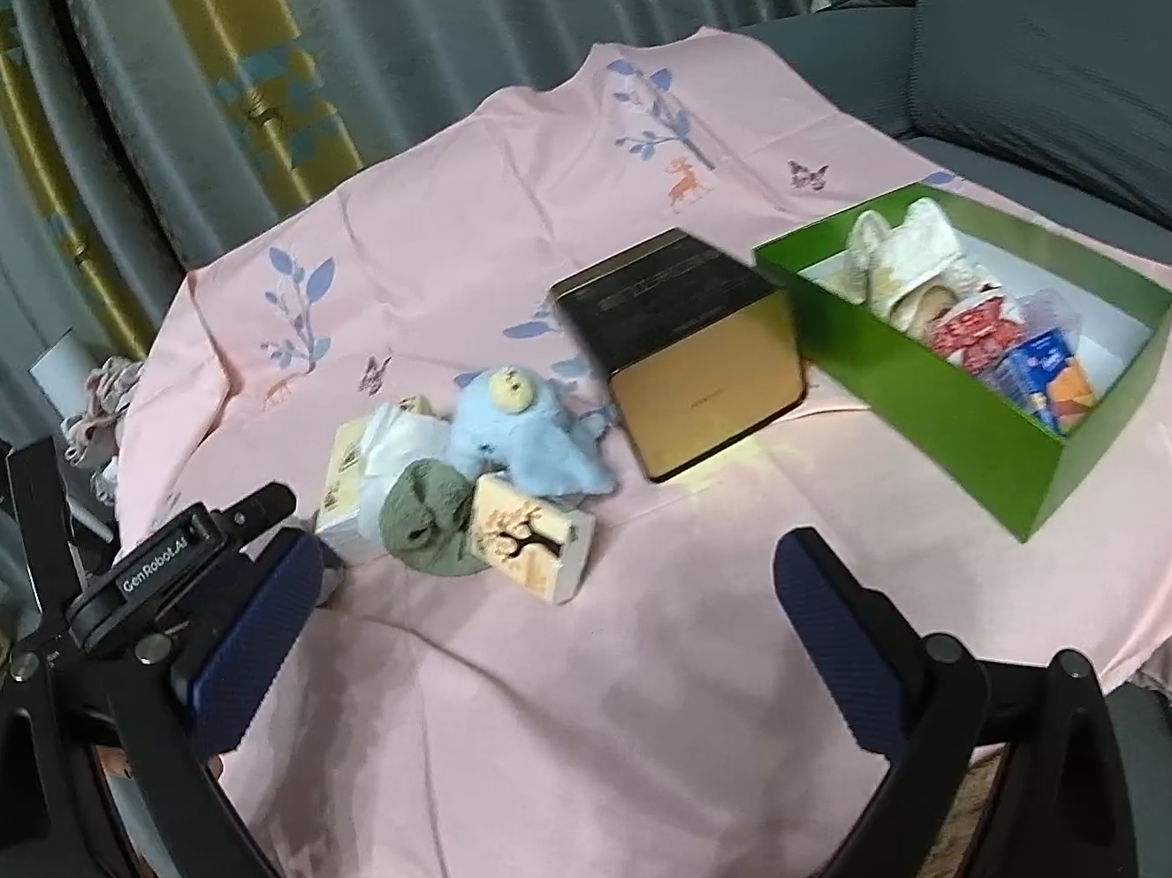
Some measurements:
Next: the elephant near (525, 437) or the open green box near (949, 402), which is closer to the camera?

The open green box sits closer.

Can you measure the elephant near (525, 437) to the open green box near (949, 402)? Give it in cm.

Roughly 23.3 centimetres.

